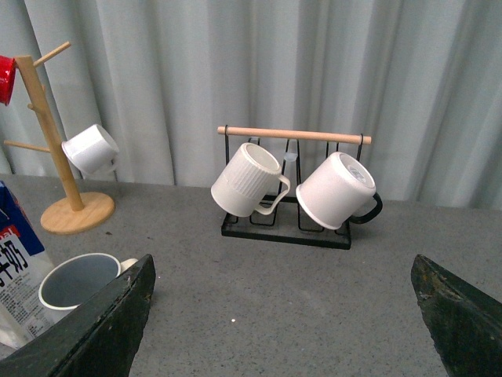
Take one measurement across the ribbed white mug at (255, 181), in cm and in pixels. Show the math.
Physical size ≈ 11.5 cm
Opposite edges: (232, 214), (273, 156)
Apparent size = √((273 − 232)² + (214 − 156)²) = 71 px
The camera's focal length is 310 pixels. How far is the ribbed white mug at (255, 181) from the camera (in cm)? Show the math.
Depth = focal length × physical size / apparent size = 310 × 11.5 / 71 = 50.2 cm
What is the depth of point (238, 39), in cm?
54.7
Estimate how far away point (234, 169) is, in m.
0.484
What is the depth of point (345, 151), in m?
0.539
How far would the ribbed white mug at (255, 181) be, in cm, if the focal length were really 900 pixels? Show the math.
Depth = focal length × physical size / apparent size = 900 × 11.5 / 71 = 145.8 cm
